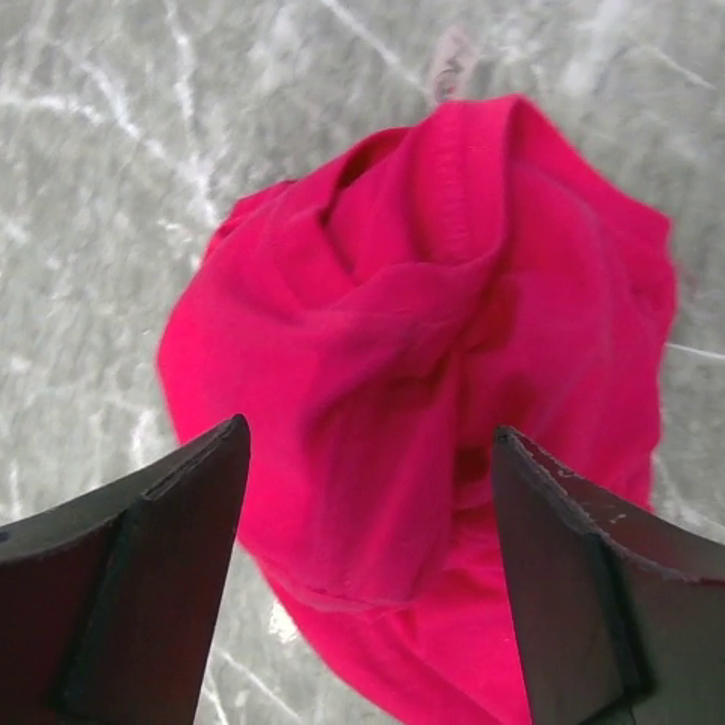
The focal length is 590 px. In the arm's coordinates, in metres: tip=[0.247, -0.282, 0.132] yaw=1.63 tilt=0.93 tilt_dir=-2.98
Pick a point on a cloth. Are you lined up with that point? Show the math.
Cloth: pixel (449, 286)
Going straight down, the gripper lands at: (386, 429)
Gap right in the image ~ 0.019 m
Gap up in the image ~ 0.043 m
Image right, in the arm's axes = (cos(yaw), sin(yaw)) = (cos(1.63), sin(1.63)) = (-0.059, 0.998)
Image up, in the arm's axes = (-sin(yaw), cos(yaw)) = (-0.998, -0.059)
Move = gap right * image right + gap up * image up = 0.019 * (-0.059, 0.998) + 0.043 * (-0.998, -0.059) = (-0.044, 0.016) m
Target = tip + move = (0.247, -0.282) + (-0.044, 0.016) = (0.203, -0.266) m
Distance to move = sqrt((-0.044)**2 + 0.016**2) = 0.047 m
Lined up (within 0.02 m)? 0.047 >= 0.02, so no
